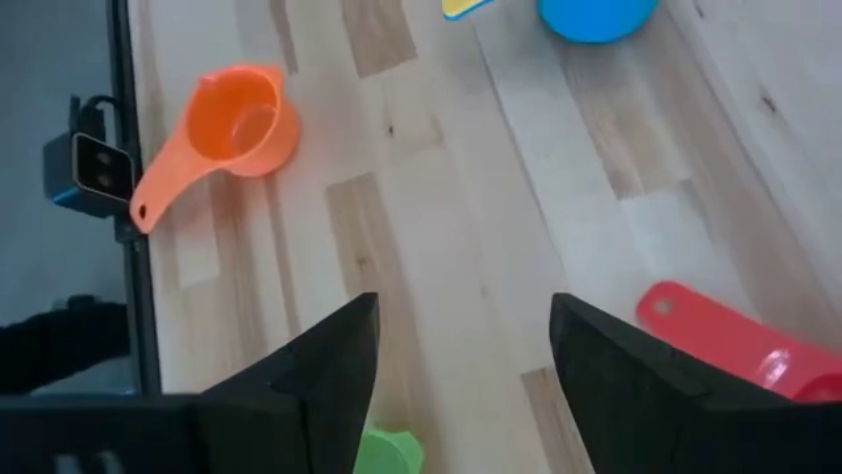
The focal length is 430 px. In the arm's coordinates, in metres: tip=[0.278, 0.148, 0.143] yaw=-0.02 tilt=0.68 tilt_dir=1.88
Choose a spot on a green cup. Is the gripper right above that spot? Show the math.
Green cup: pixel (390, 454)
Spot straight below the gripper: (511, 340)
Gap right in the picture ≈ -0.067 m
Gap up in the picture ≈ -0.061 m
Picture right, in the arm's axes = (cos(yaw), sin(yaw)) = (cos(-0.02), sin(-0.02)) = (1.000, -0.020)
Picture up, in the arm's axes = (-sin(yaw), cos(yaw)) = (0.020, 1.000)
Move = gap right · picture right + gap up · picture up = -0.067 · (1.000, -0.020) + (-0.061) · (0.020, 1.000) = (-0.068, -0.060) m
Target = tip + move = (0.278, 0.148) + (-0.068, -0.060) = (0.210, 0.088) m
Distance to move = √((-0.068)² + (-0.060)²) = 0.091 m
Lined up (within 0.02 m)? 0.091 ≥ 0.02, so no
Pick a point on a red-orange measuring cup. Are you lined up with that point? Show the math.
Red-orange measuring cup: pixel (234, 136)
Spot straight below the gripper: (511, 340)
Gap right in the picture ≈ -0.189 m
Gap up in the picture ≈ 0.146 m
Picture right, in the arm's axes = (cos(yaw), sin(yaw)) = (cos(-0.02), sin(-0.02)) = (1.000, -0.020)
Picture up, in the arm's axes = (-sin(yaw), cos(yaw)) = (0.020, 1.000)
Move = gap right · picture right + gap up · picture up = -0.189 · (1.000, -0.020) + 0.146 · (0.020, 1.000) = (-0.186, 0.150) m
Target = tip + move = (0.278, 0.148) + (-0.186, 0.150) = (0.092, 0.298) m
Distance to move = √((-0.186)² + 0.150²) = 0.239 m
Lined up (within 0.02 m)? 0.239 ≥ 0.02, so no
